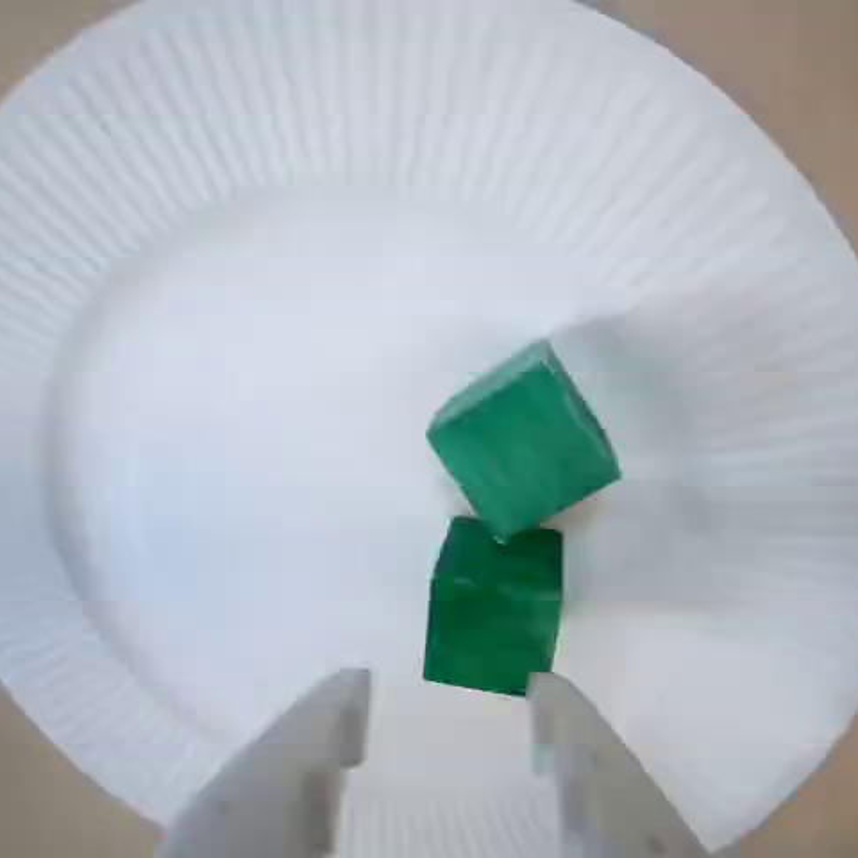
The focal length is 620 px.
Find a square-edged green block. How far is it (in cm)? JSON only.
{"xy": [494, 594], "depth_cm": 9.8}
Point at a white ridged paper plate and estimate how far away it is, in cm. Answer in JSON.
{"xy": [256, 338], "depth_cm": 11.2}
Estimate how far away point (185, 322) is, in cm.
11.3
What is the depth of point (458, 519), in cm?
11.5
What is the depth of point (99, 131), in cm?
9.9
